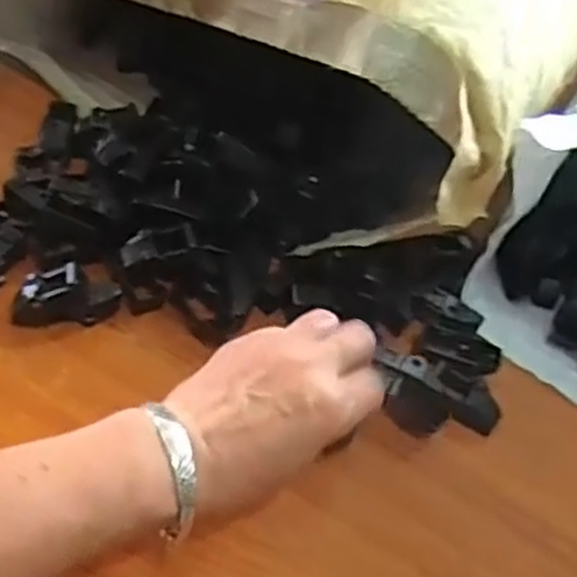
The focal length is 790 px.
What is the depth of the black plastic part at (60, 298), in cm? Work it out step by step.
Endpoints: (14, 298), (122, 295)
Actual span ≈ 6.6 cm
Span in the image = √((122 − 14)² + (298 − 295)²) = 108 px
Depth = focal length × actual span ÷ span in the image = 790 × 6.6 ÷ 108 = 48.3 cm
